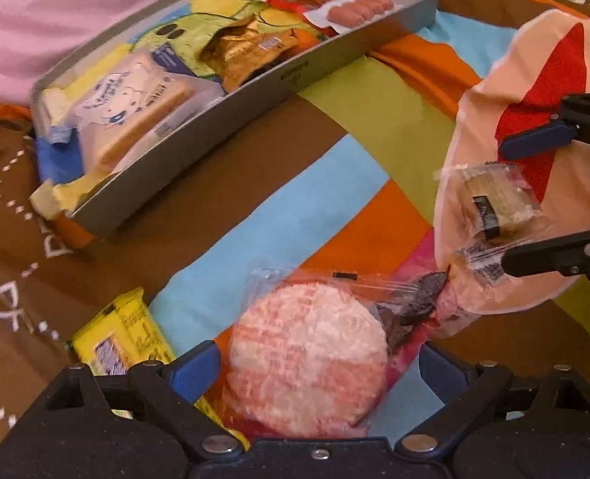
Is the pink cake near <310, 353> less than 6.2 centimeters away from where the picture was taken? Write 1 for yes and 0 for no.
0
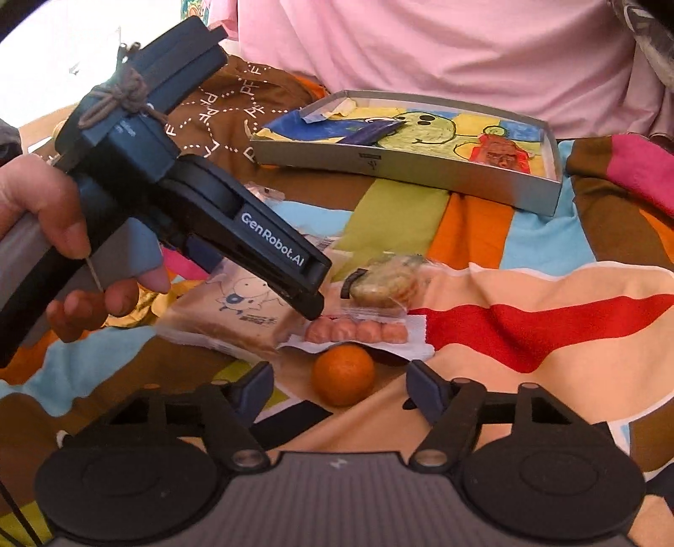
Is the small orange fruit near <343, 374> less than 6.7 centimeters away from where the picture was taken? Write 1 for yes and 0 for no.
0
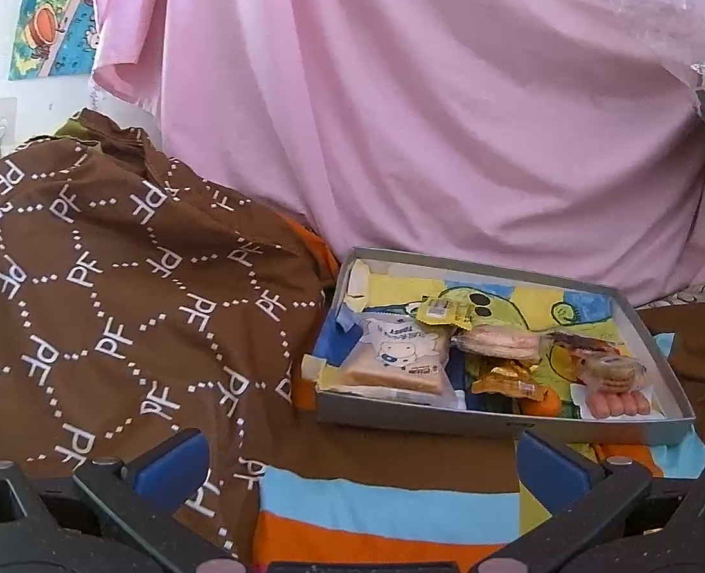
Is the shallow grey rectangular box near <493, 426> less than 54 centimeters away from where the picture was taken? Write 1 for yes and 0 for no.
1
